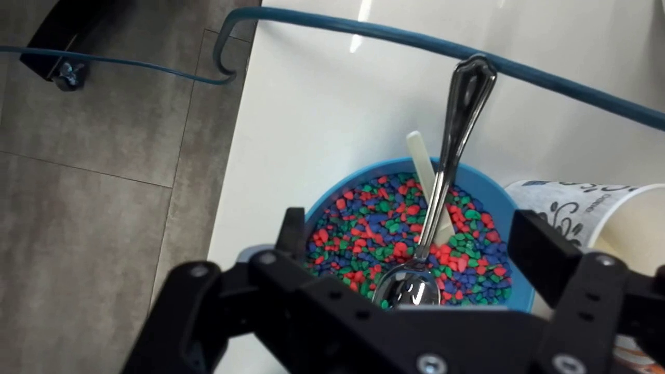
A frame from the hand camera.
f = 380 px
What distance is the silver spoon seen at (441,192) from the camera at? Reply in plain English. It's roughly 0.243 m from the lens.
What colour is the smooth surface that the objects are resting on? White
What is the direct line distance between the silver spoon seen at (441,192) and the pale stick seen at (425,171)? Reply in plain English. 0.018 m or so.
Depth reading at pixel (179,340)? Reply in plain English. 0.083 m.
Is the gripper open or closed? Open
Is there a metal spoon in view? Yes
